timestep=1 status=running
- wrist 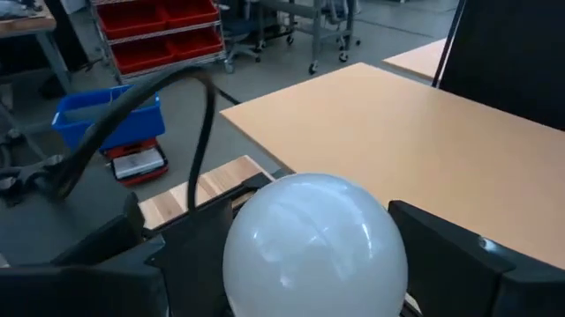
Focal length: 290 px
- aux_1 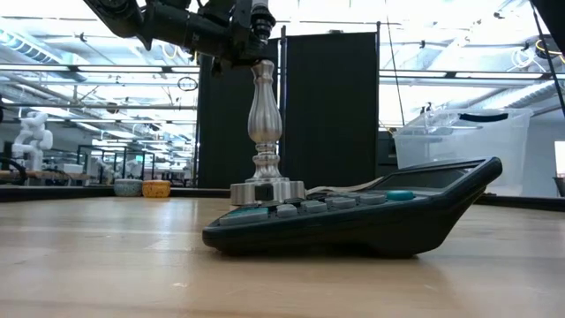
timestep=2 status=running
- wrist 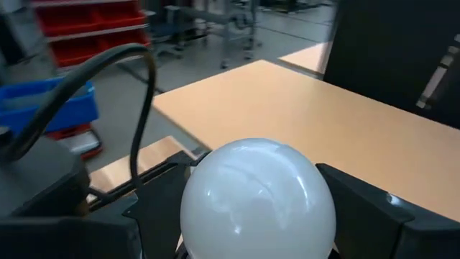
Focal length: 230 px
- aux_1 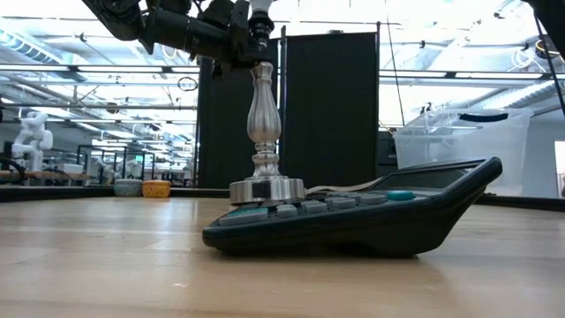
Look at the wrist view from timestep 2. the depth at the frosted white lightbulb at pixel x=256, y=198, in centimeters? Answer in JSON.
{"value_cm": 7.3}
